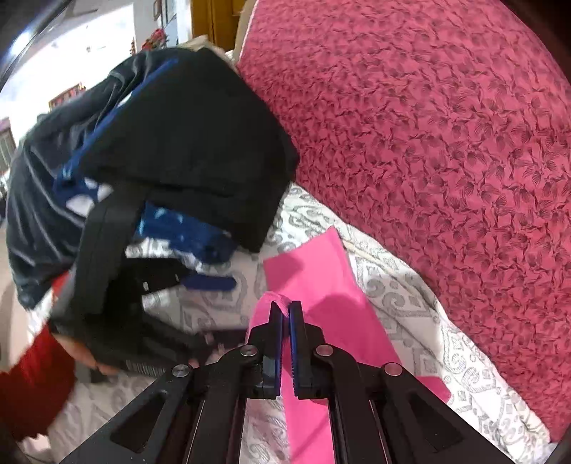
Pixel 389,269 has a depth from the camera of 9.6 in.
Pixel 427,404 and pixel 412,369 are 7.2 in apart.
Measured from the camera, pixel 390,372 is 2.4 in away.
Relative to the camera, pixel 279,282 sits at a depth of 10.9 in.
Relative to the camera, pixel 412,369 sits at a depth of 7.0 in.
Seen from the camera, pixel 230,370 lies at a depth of 2.6 in.
